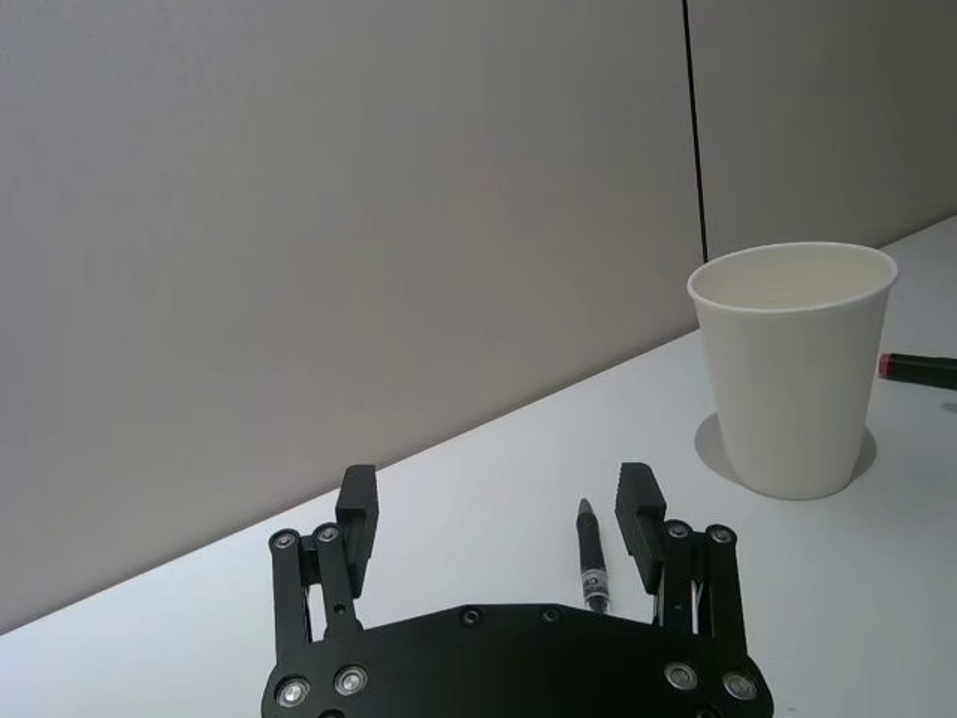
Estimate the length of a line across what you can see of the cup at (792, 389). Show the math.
Actual size ≈ 13.3 cm
Opposite edges: (792, 244), (792, 498)
Apparent size = 498 - 244 = 254 px
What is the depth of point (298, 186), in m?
0.343
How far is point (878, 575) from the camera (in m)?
0.252
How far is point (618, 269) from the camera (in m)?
0.452
